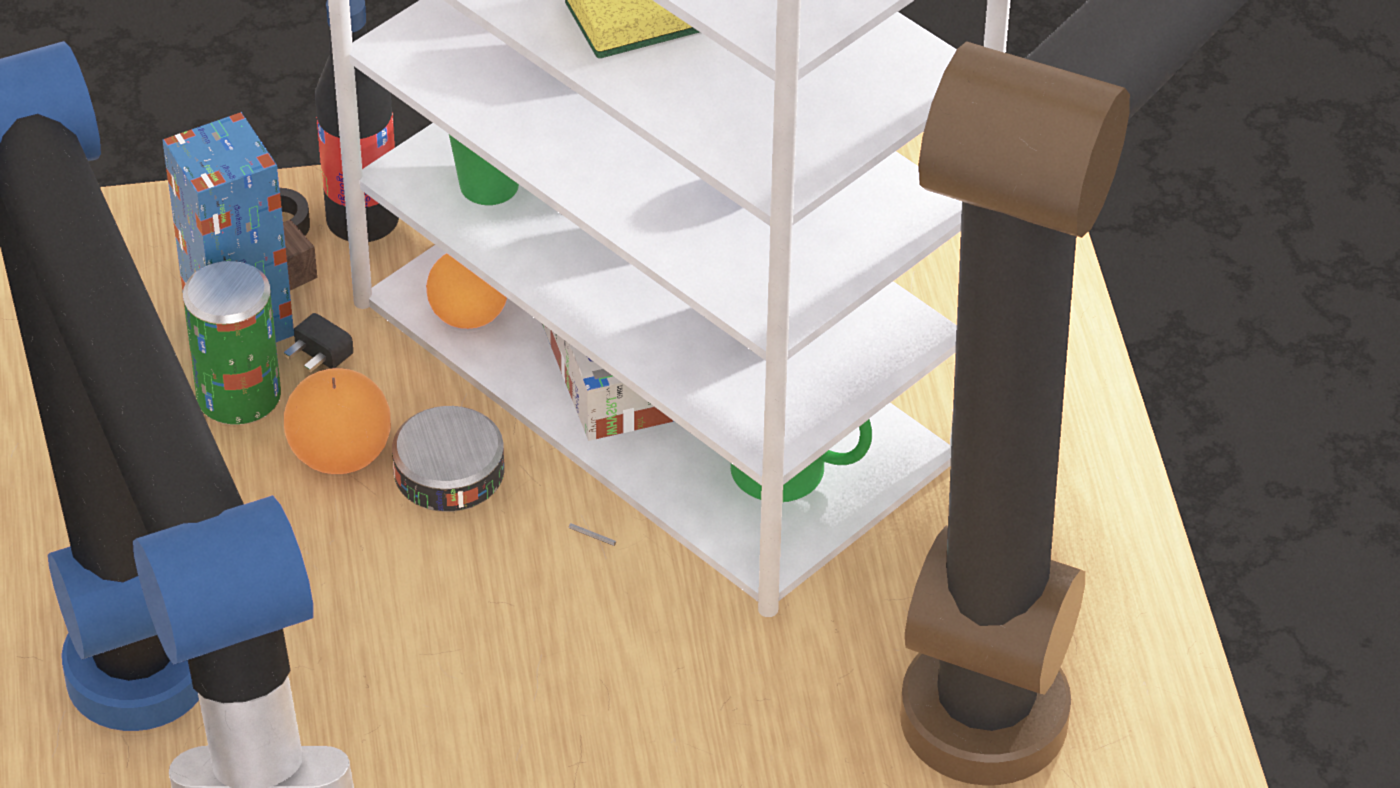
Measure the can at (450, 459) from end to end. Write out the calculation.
True size ≈ 8.4 cm
Endpoints: (392, 459), (503, 459)
Apparent size = 503 − 392 = 111 px
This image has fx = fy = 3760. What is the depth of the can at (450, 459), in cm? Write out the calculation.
Distance = focal length × true size ÷ apparent size = 3760 × 8.4 ÷ 111 = 284.5 cm
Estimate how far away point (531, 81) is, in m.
2.793
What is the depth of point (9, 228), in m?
2.485
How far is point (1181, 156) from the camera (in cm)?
444.3
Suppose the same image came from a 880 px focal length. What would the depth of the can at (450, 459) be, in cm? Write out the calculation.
Distance = focal length × true size ÷ apparent size = 880 × 8.4 ÷ 111 = 66.6 cm
